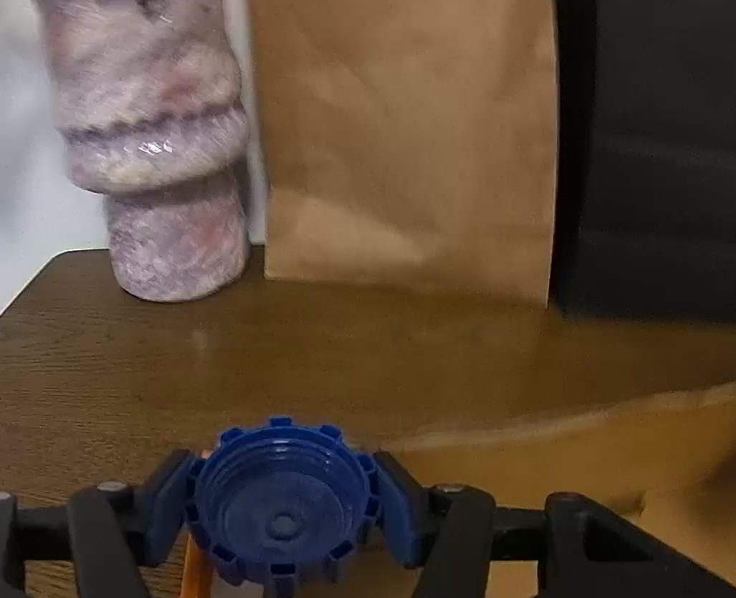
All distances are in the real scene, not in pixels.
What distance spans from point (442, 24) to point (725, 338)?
0.294m

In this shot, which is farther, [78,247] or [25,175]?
[78,247]

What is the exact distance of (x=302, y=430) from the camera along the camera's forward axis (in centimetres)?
13.8

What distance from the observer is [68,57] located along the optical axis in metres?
0.258

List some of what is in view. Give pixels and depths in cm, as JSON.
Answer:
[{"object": "brown paper bag", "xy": [402, 99], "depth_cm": 32.7}, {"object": "pink marbled vase", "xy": [158, 142], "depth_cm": 29.4}, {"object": "blue ridged bottle cap", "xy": [284, 515], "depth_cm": 13.0}, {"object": "brown wooden table", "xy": [144, 357], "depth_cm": 31.8}, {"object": "open cardboard box", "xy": [574, 429], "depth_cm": 19.1}]

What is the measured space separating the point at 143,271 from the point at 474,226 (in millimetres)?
230

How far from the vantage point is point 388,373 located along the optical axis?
0.310 meters

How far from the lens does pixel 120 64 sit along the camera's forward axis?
0.860ft

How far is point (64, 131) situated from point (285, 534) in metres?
0.294

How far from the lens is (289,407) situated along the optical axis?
0.286 m

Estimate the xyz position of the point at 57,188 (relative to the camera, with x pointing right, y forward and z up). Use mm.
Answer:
(-290, 440, 110)

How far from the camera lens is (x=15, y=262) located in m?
0.486

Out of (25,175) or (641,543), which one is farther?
(25,175)

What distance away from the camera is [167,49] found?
0.271m

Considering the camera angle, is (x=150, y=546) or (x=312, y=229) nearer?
(x=150, y=546)

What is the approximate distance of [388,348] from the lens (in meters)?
0.328

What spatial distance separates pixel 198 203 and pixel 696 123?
1.089 ft

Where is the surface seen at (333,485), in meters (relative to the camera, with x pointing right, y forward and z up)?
(-0.008, 0.137, -0.049)
